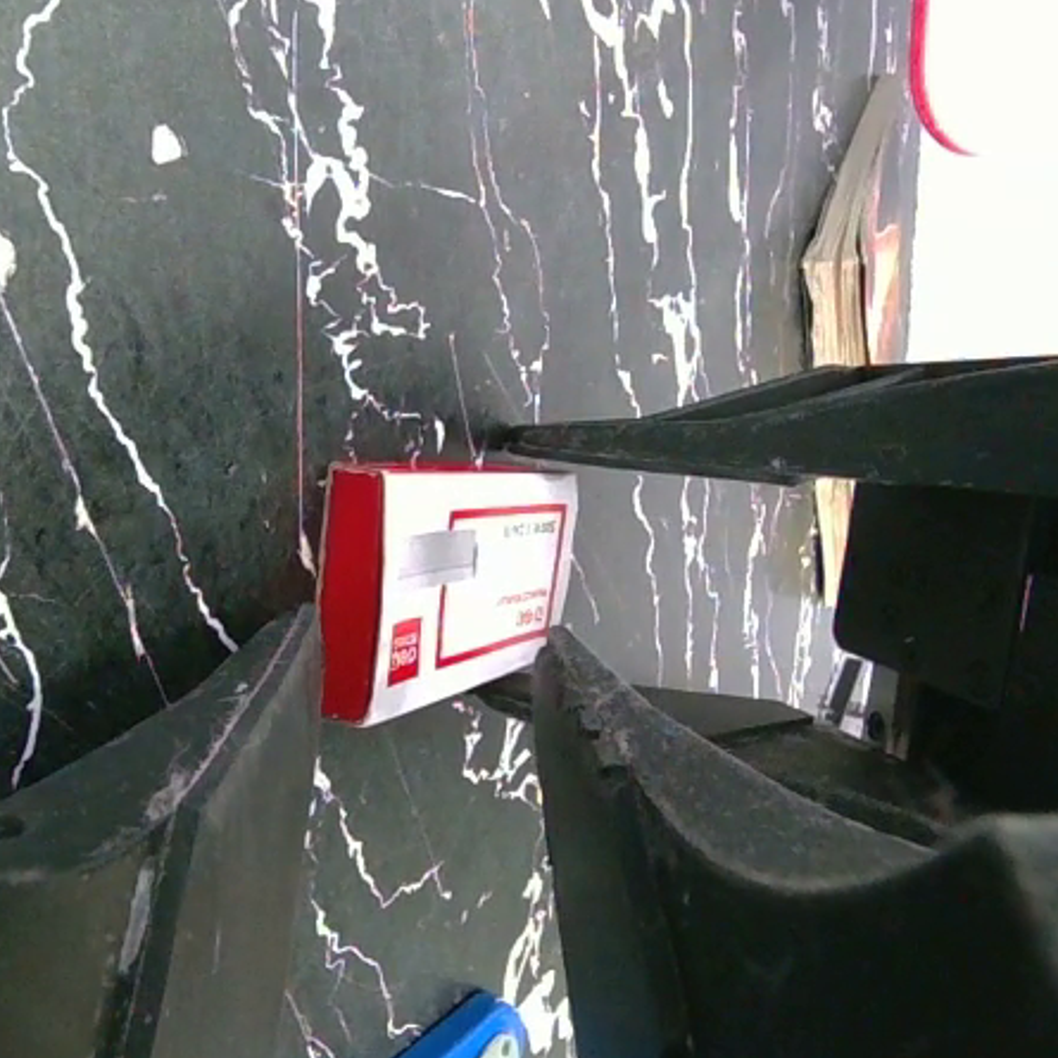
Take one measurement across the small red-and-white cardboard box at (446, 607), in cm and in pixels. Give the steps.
Real span ≈ 4.0 cm
Opposite edges: (445, 696), (449, 466)
Span in pixels = √((449 - 445)² + (696 - 466)²) = 230 px
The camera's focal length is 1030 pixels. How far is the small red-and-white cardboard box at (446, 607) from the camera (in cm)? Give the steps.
Distance from the camera = focal length · real span / span in pixels = 1030 · 4.0 / 230 = 17.9 cm
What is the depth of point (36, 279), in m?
0.11
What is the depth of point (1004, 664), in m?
0.17
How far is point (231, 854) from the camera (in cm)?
8.8
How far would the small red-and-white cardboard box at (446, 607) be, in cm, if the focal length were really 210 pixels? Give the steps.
Distance from the camera = focal length · real span / span in pixels = 210 · 4.0 / 230 = 3.7 cm
